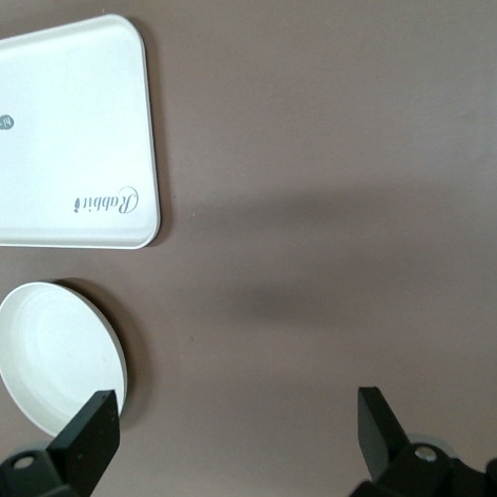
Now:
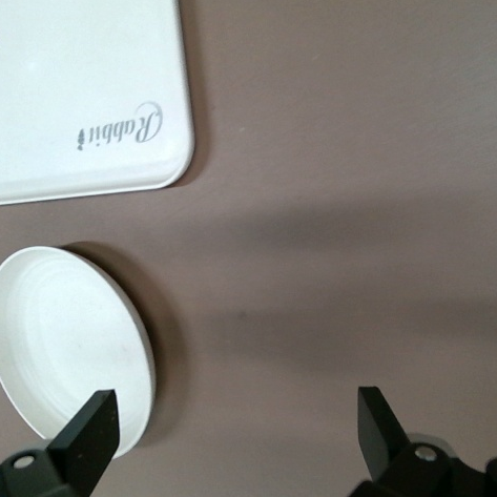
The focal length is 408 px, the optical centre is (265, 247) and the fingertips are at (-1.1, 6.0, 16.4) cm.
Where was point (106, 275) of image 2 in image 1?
[92, 306]
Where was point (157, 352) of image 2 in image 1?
[130, 361]
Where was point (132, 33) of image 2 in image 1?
[118, 137]
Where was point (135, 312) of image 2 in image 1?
[112, 332]
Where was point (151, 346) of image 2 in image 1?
[125, 356]
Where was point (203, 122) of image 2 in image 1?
[167, 205]
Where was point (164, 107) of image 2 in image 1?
[139, 192]
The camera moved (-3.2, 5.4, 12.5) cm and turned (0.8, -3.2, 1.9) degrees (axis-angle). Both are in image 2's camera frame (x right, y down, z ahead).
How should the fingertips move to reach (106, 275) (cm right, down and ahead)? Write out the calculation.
Match in image 1: (92, 306)
Lens distortion: small
Without the rotation = (92, 306) rotated by (-0.8, 3.2, -1.9) degrees = (120, 316)
Parallax in y = 316 − 275 = 41 px
Pixels from centre = 316 − 247 = 69 px
Depth = (focal length × move down − pixels from centre × move ahead) ÷ parallax = (408 × 5.4 − 69 × 12.5) ÷ 41 = (2203.2 − 862.5) ÷ 41 = 1340.7 ÷ 41 = 32.7 cm
Right of the camera = (x − centre x) × depth ÷ focal length = (106 − 265) × 32.7 ÷ 408 = -12.7 cm
Down from the camera = (y − centre y) × depth ÷ focal length = (275 − 247) × 32.7 ÷ 408 = 2.2 cm
Offset = (right, down, depth) − fingertips = (-12.7, 2.2, 32.7) − (-1.1, 6.0, 16.4) = (-11.6, -3.8, 16.3) cm
Would the fingertips close on that exact spot? no
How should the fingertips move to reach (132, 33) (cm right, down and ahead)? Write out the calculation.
Match in image 1: (118, 137)
Lens distortion: small
Without the rotation = (118, 137) rotated by (-0.8, 3.2, -1.9) degrees = (140, 149)
Parallax in y = 149 − 33 = 116 px
Pixels from centre = 149 − 247 = -98 px
Depth = (focal length × move down − pixels from centre × move ahead) ÷ parallax = (408 × 5.4 − (-98) × 12.5) ÷ 116 = (2203.2 − (-1225)) ÷ 116 = 3428.2 ÷ 116 = 29.6 cm
Right of the camera ≈ -9.7 cm
Down from the camera ≈ -15.8 cm
Offset = (right, down, depth) − fingertips = (-9.7, -15.8, 29.6) − (-1.1, 6.0, 16.4) = (-8.6, -21.8, 13.2) cm
Would the fingertips close on that exact spot? no
